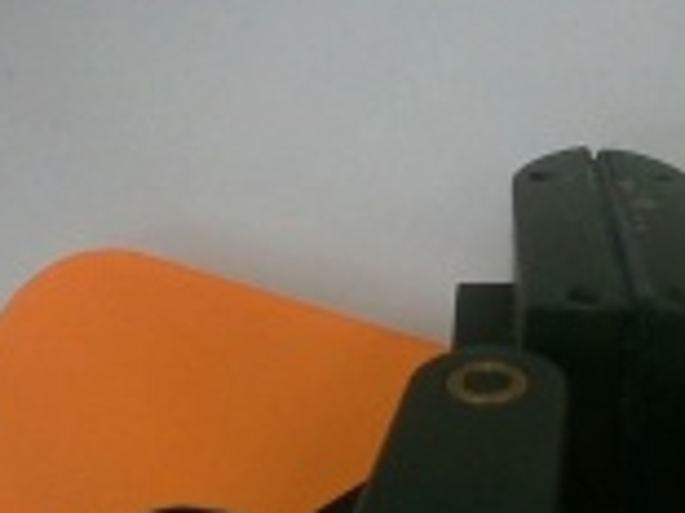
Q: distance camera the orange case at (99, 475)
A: 112 millimetres.
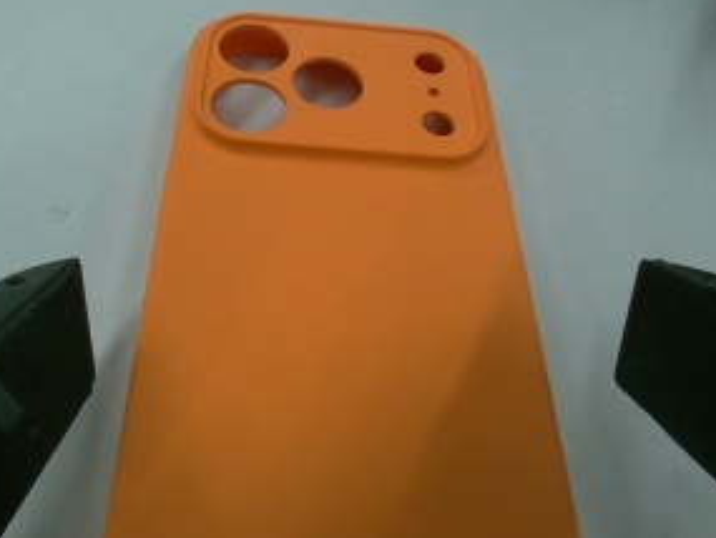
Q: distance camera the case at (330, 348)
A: 95 millimetres.
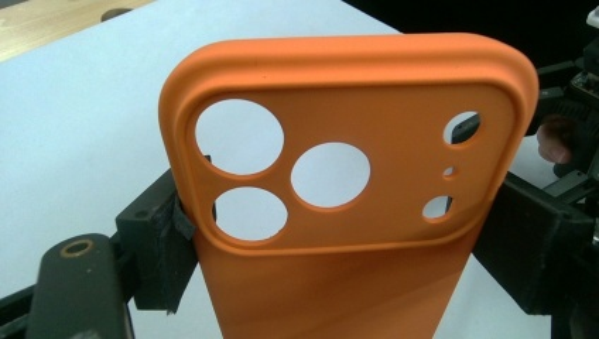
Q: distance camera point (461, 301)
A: 232 millimetres.
